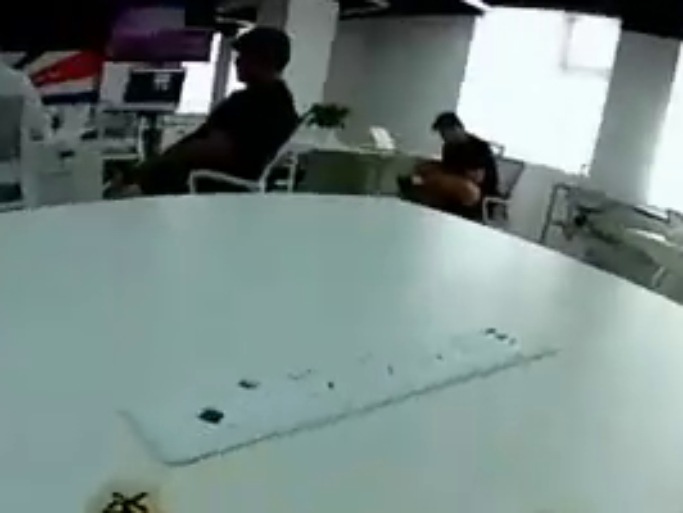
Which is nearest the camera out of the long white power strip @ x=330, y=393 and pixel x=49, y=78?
the long white power strip @ x=330, y=393
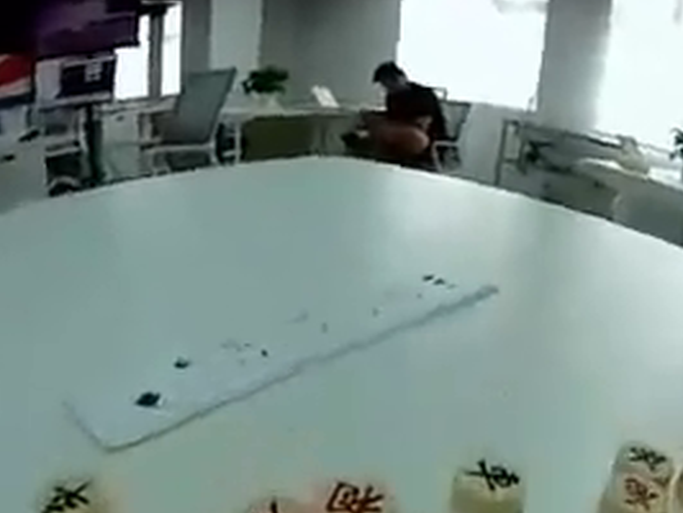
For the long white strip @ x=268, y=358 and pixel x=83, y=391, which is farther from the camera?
the long white strip @ x=268, y=358
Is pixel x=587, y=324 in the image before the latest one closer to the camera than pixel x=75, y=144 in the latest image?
yes
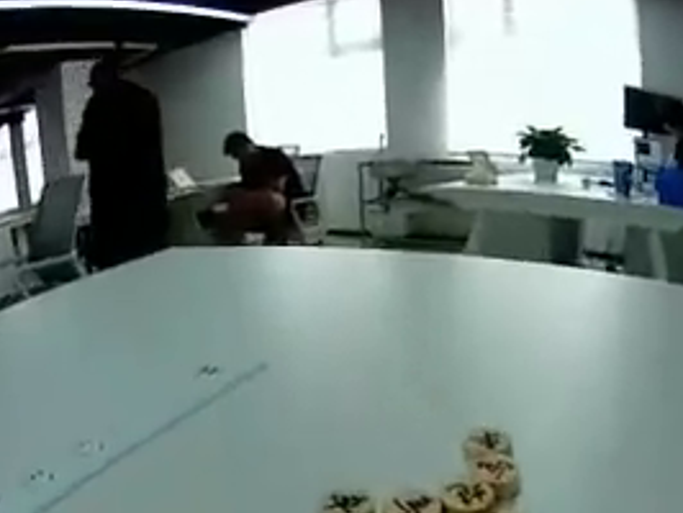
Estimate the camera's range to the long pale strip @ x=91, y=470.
0.29 m
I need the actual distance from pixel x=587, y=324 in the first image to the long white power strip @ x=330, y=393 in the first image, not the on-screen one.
0.31 m
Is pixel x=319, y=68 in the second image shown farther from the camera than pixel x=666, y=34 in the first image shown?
yes
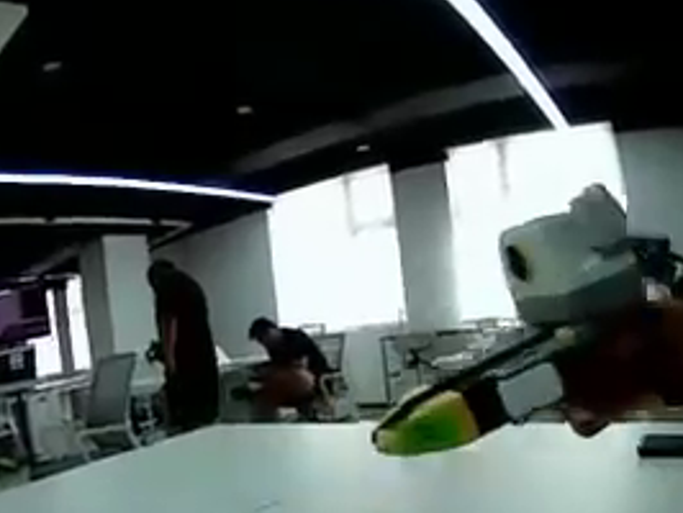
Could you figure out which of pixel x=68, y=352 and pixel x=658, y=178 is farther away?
pixel x=68, y=352
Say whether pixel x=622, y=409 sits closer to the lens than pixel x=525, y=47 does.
yes
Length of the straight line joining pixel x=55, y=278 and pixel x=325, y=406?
4.59 m
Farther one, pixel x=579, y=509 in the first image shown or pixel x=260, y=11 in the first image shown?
pixel x=260, y=11 in the first image shown
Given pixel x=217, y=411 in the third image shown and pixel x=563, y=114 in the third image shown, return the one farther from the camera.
pixel x=563, y=114 in the third image shown
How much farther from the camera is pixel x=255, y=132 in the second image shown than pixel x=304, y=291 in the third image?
3.65 m
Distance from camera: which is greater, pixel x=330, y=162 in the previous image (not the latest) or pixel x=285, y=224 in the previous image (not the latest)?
pixel x=330, y=162 in the previous image (not the latest)
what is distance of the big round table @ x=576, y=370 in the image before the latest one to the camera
0.38 m
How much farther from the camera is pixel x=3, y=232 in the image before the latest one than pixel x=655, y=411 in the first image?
4.11 m
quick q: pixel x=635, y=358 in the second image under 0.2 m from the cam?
no
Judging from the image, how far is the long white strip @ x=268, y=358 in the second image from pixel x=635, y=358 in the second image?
0.23 m
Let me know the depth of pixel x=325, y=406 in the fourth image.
3.80 m
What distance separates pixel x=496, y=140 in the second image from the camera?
4.78 m
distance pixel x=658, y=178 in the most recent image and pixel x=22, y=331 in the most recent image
4.92 m
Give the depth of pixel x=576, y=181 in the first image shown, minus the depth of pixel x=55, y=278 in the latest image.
-1.82 m
